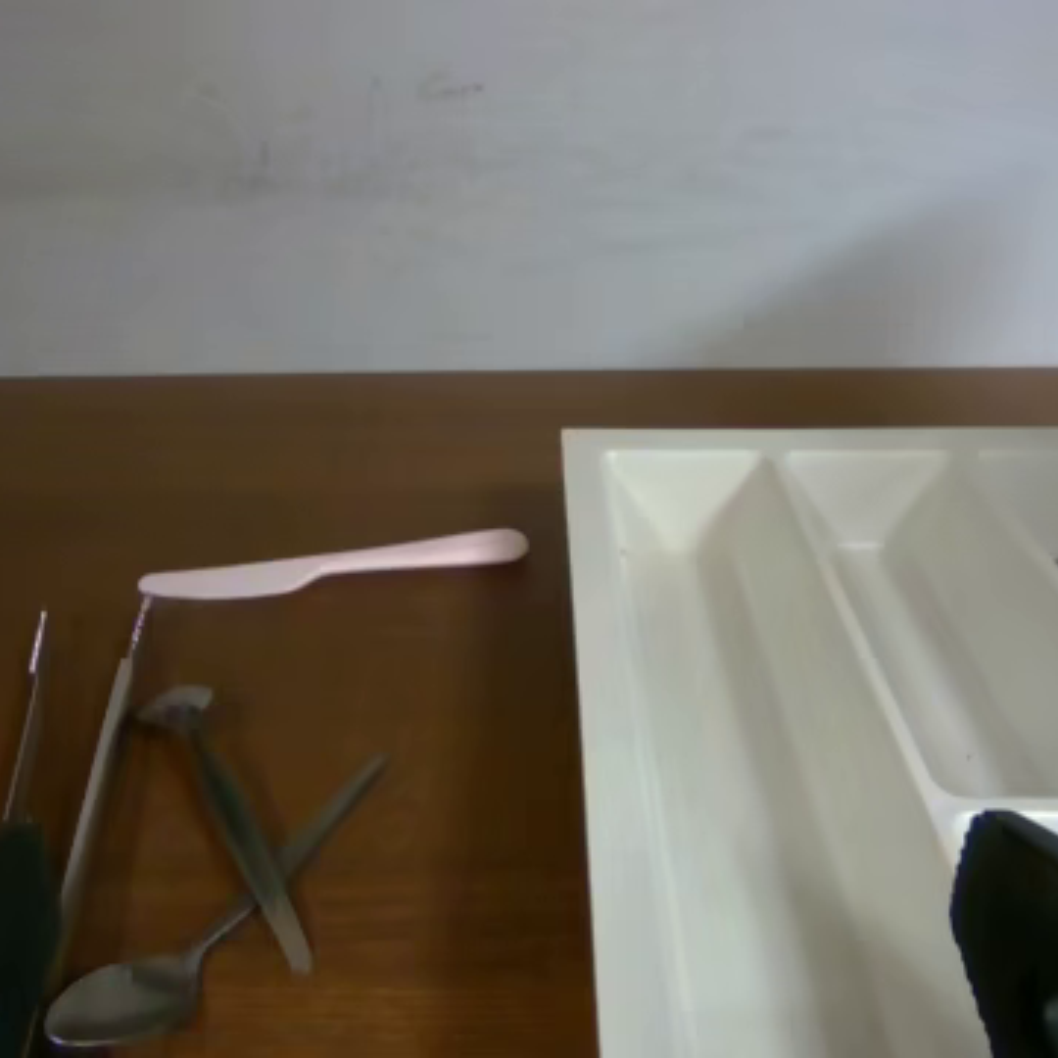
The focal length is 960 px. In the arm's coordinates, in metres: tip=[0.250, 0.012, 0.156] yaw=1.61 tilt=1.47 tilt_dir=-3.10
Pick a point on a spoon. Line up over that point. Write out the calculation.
Spoon: at (127, 1000)
Spot straight below the gripper: below the image
Offset right in the image ≈ -0.106 m
Offset up in the image ≈ 0.089 m
Image right, in the arm's axes = (cos(yaw), sin(yaw)) = (cos(1.61), sin(1.61)) = (-0.039, 0.999)
Image up, in the arm's axes = (-sin(yaw), cos(yaw)) = (-0.999, -0.039)
Move = offset right × image right + offset up × image up = -0.106 × (-0.039, 0.999) + 0.089 × (-0.999, -0.039) = (-0.085, -0.109) m
Goal = tip + move = (0.250, 0.012) + (-0.085, -0.109) = (0.165, -0.097) m
Length of the move = √((-0.085)² + (-0.109)²) = 0.138 m
Already lined up (within 0.02 m)? 0.138 ≥ 0.02, so no
